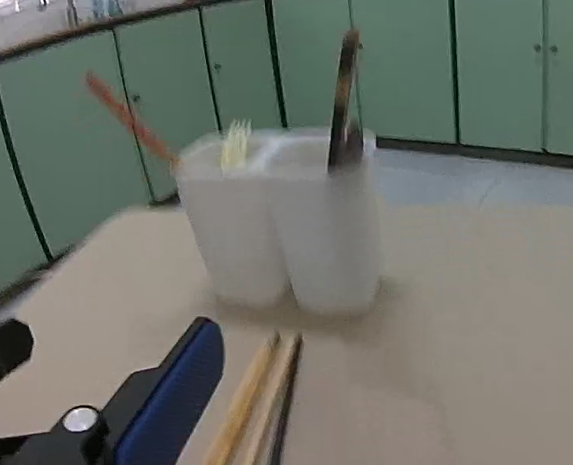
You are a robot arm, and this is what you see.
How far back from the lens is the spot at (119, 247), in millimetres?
roughly 527 millimetres
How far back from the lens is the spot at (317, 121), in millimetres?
roughly 2290 millimetres
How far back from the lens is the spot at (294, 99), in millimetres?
roughly 2317 millimetres
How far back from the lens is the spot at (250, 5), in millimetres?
roughly 2065 millimetres
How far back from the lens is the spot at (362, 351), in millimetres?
roughly 318 millimetres
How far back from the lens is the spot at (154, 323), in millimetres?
roughly 392 millimetres
